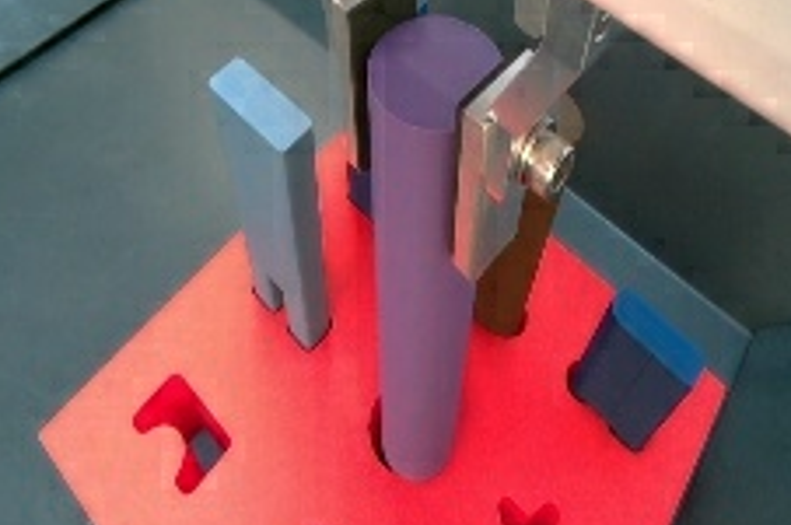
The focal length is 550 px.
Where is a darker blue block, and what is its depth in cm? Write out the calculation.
Pixel: (635, 365)
Endpoints: (596, 410), (667, 327)
Apparent size = √((667 - 596)² + (410 - 327)²) = 109 px
True size ≈ 4.6 cm
Distance from the camera = focal length · true size / apparent size = 550 · 4.6 / 109 = 23.2 cm
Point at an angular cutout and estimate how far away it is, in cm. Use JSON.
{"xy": [176, 404], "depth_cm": 26.7}
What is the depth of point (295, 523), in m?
0.230
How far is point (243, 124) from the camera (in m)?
0.190
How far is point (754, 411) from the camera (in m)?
0.297
